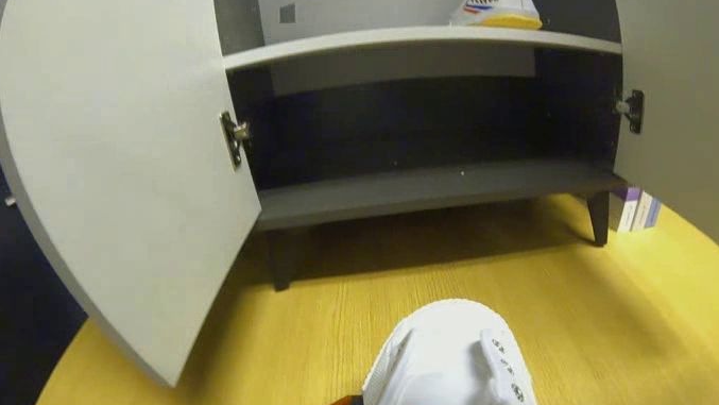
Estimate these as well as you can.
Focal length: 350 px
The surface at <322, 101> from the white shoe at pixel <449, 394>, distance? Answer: 21.3 inches
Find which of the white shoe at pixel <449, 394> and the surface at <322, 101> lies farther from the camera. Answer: the surface at <322, 101>
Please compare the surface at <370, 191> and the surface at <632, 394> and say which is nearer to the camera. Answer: the surface at <632, 394>
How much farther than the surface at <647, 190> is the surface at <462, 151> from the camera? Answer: 7.0 inches
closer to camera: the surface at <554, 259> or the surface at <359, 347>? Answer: the surface at <359, 347>
